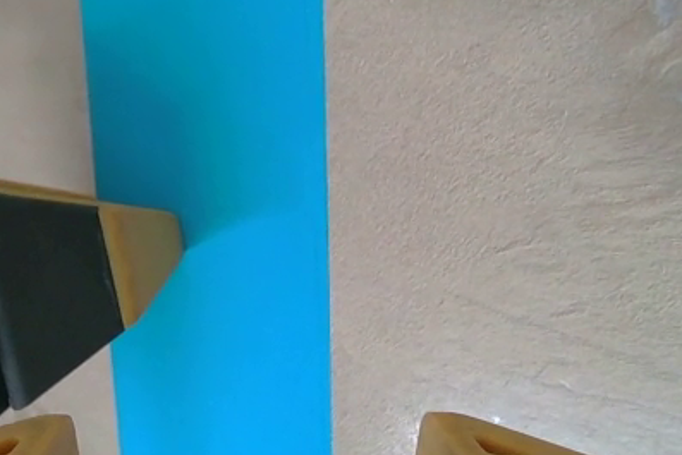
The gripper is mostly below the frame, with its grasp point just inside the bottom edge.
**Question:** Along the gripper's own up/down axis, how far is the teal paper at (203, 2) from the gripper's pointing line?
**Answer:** For the arm to point straight at the teal paper, its up/down shift in the gripper's own frame is 3.2 cm up.

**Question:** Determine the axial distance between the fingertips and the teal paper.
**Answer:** Depth-wise, along the approach, the teal paper lies in front of the fingers by 14.9 cm.

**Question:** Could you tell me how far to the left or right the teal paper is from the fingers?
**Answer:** The TCP must translate sideways to align with the teal paper, by 1.5 cm to the left.

